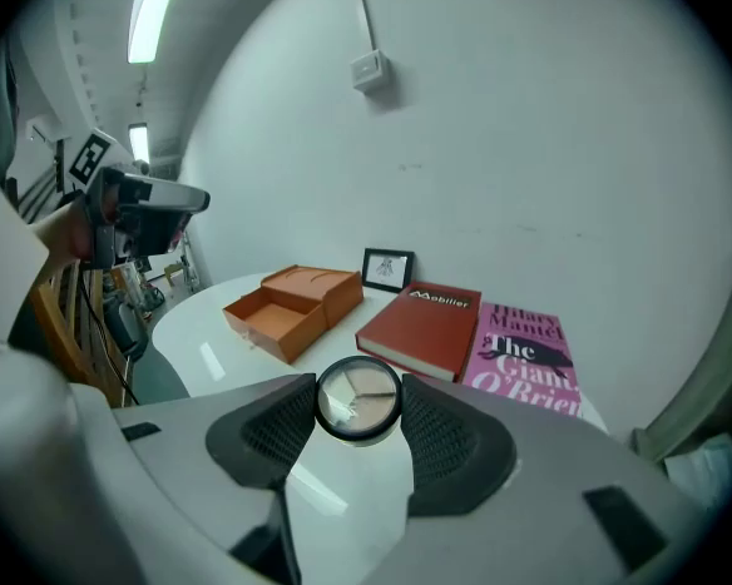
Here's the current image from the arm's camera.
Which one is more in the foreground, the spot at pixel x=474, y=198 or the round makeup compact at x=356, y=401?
The round makeup compact at x=356, y=401 is in front.
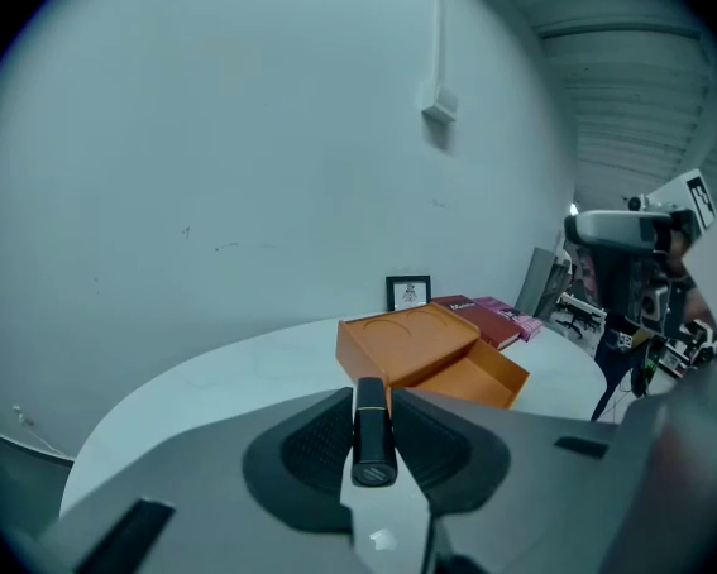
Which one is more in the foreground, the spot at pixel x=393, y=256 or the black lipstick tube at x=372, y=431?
The black lipstick tube at x=372, y=431 is in front.
